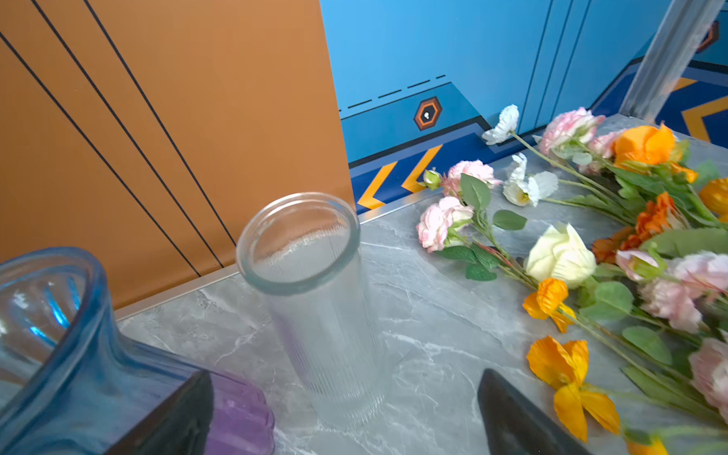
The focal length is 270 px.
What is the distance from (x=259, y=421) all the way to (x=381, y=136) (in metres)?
0.35

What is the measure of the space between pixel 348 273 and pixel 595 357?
0.28m

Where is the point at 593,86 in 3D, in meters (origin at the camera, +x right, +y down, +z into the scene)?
(0.412, -0.237, 0.526)

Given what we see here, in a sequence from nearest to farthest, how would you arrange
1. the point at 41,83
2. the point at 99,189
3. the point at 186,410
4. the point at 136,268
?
the point at 186,410 → the point at 41,83 → the point at 99,189 → the point at 136,268

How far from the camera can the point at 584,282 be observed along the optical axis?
29.8 cm

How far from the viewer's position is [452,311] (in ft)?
1.05

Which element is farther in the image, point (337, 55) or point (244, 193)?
point (244, 193)

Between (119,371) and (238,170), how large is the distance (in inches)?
10.55

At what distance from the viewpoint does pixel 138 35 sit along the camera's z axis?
0.797ft

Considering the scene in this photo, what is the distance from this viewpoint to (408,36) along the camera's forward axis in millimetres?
344

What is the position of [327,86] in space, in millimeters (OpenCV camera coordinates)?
(-47, -163, 338)

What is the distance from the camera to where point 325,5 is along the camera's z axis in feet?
0.95

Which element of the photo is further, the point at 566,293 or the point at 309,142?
the point at 309,142

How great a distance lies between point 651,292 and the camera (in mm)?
272

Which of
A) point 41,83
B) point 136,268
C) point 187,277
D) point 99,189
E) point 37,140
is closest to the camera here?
point 41,83

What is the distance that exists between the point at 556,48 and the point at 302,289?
0.54m

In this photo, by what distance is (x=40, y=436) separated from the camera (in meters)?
0.09

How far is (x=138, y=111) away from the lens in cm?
27.5

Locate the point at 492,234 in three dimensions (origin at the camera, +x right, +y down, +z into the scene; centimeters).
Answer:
(16.5, 0.9, 36.8)

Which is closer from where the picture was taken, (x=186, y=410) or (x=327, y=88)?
(x=186, y=410)

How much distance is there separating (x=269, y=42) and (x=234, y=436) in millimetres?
348

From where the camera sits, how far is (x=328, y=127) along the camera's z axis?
369 millimetres

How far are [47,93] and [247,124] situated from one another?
0.18 meters
